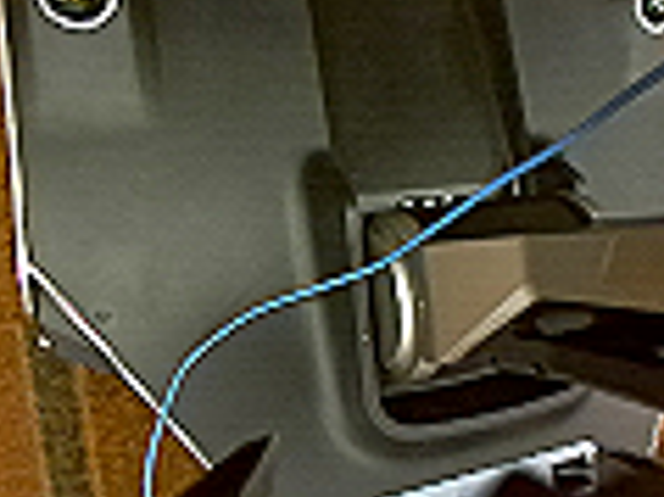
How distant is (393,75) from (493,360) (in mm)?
294

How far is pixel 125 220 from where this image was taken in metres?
0.367

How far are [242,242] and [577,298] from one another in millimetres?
239

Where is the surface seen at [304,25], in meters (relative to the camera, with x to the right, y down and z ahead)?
(-0.023, -0.183, 0.415)

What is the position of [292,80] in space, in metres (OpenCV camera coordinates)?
(-0.031, -0.134, 0.407)

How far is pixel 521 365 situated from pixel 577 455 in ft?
0.811

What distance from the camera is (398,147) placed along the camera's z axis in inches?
17.77

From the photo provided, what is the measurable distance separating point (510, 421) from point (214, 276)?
10.62 inches

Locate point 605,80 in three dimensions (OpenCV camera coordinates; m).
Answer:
(0.272, -0.167, 0.494)

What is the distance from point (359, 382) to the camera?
0.361m

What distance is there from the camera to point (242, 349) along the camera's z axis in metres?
0.365

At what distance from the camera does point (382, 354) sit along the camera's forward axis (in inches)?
13.76

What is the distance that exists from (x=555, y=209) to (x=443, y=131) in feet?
0.464

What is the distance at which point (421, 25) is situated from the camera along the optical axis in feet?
1.601

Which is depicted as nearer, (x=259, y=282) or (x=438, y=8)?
(x=259, y=282)

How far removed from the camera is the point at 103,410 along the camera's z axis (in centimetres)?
64.7

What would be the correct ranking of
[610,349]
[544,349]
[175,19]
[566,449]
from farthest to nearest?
[566,449]
[175,19]
[544,349]
[610,349]

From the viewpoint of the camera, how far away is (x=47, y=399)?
0.633 m

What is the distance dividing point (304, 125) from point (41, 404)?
0.494m

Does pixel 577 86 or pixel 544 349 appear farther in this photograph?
pixel 577 86

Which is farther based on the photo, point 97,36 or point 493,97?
point 493,97

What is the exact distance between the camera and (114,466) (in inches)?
25.71

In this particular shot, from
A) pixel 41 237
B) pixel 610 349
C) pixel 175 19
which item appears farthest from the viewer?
pixel 175 19
